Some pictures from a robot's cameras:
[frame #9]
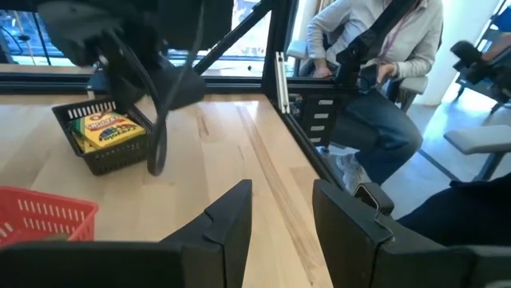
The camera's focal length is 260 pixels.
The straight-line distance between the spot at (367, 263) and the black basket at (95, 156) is 15.0 inches.
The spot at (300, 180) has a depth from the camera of 16.9 inches.
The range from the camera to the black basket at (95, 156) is 13.8 inches.
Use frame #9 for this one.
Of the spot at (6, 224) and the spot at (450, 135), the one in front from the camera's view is the spot at (6, 224).
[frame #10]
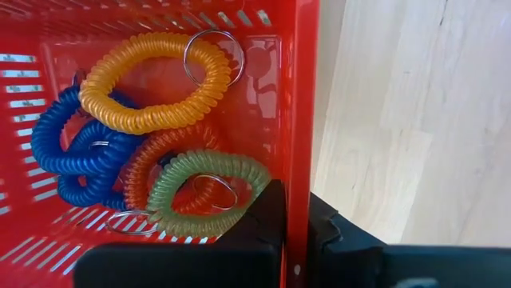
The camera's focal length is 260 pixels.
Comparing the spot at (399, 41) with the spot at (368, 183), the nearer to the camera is the spot at (399, 41).
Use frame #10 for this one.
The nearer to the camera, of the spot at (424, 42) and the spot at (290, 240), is the spot at (290, 240).
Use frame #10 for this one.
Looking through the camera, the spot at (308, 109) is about 2.7 inches away.
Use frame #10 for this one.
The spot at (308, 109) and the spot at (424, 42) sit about 7.7 inches from each other.
